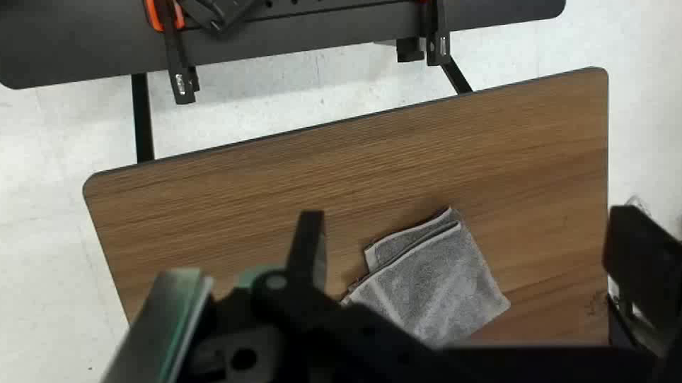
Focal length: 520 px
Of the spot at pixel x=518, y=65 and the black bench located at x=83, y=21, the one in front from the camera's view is the black bench located at x=83, y=21.
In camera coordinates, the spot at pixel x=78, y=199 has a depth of one hundred twenty-three centimetres.
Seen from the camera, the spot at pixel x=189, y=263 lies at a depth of sixty-one centimetres.
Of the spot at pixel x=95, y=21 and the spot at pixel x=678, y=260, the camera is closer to the spot at pixel x=678, y=260.
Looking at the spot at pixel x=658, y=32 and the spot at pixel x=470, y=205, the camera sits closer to the spot at pixel x=470, y=205.
